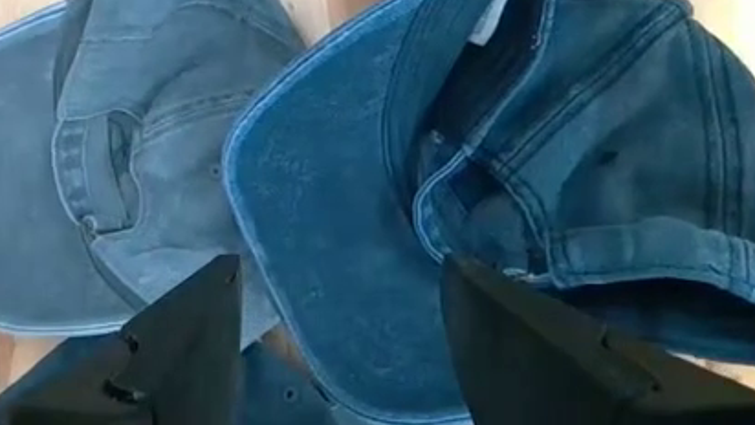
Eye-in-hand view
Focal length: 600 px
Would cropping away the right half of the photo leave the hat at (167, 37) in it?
yes
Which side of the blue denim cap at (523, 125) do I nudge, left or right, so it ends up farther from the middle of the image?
left
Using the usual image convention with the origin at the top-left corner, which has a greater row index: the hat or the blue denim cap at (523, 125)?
the blue denim cap
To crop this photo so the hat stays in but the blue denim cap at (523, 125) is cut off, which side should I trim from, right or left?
right
